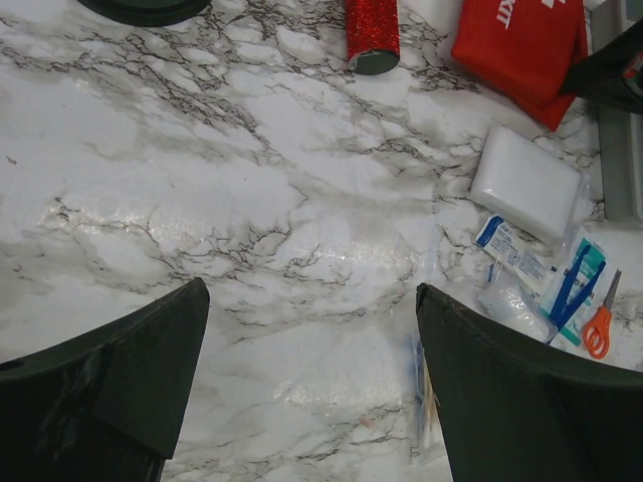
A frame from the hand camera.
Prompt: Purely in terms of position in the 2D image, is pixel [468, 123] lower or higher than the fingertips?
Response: higher

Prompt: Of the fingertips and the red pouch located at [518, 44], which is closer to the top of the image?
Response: the red pouch located at [518, 44]

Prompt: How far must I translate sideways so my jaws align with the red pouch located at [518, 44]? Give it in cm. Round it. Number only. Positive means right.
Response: 17

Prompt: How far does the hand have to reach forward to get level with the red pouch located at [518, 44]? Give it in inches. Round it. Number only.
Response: 10

